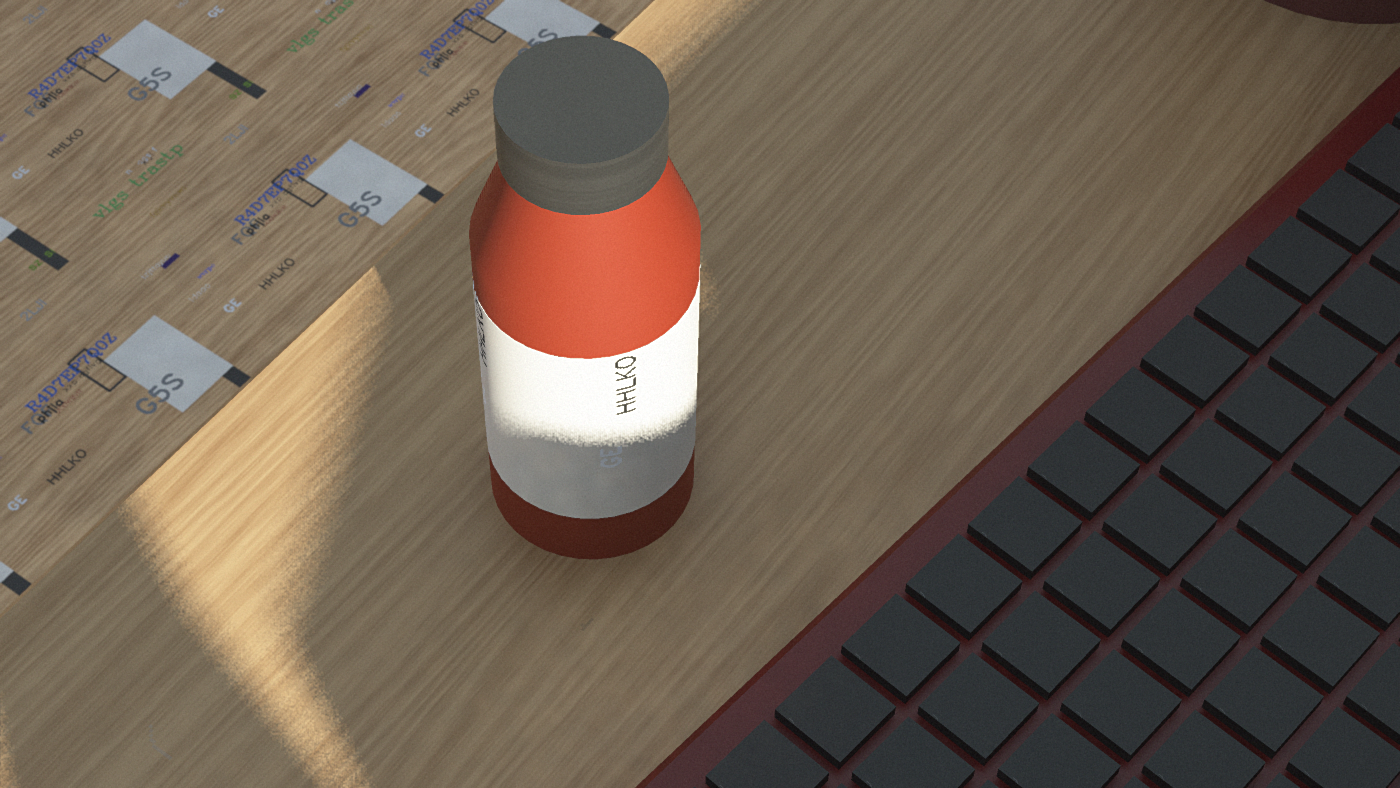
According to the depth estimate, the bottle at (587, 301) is 16.6in from the camera.
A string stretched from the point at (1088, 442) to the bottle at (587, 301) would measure 4.7in.
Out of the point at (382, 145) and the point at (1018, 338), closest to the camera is the point at (1018, 338).
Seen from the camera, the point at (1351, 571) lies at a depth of 18.5in.
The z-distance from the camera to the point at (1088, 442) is 19.1in.
